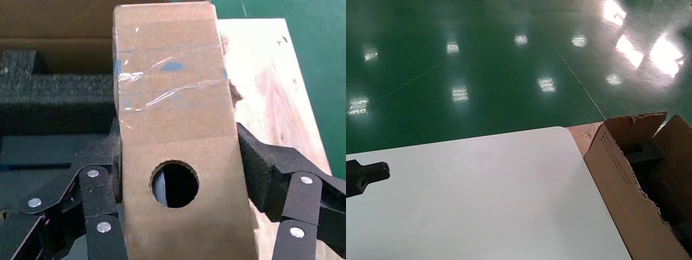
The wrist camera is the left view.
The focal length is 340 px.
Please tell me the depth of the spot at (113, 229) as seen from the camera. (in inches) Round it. About 4 inches.
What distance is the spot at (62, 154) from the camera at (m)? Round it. About 0.46 metres.
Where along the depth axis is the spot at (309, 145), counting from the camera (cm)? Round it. About 113 centimetres.
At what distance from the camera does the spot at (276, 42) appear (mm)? About 1295 millimetres.
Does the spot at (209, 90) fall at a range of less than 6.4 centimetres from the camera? No.
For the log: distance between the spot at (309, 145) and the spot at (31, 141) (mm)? About 934 millimetres.
